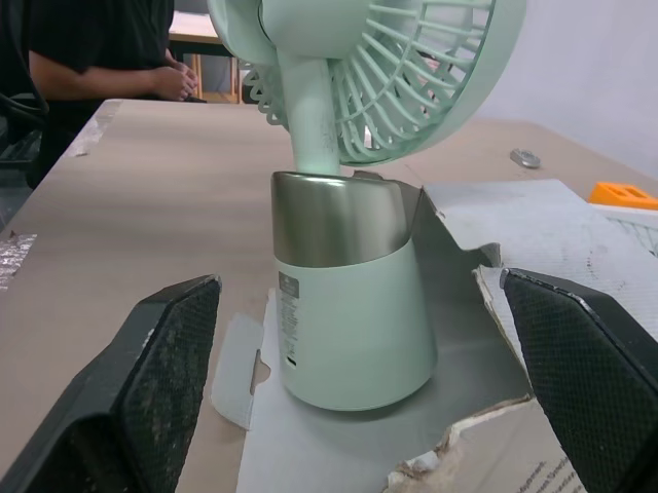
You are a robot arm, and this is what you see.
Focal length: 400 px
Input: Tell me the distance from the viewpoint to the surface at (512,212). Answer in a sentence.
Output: The surface at (512,212) is at a depth of 8.0 inches.
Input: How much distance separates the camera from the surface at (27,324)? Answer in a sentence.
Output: The surface at (27,324) appears at a camera distance of 8.5 inches.
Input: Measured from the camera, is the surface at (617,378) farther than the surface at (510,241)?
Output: no
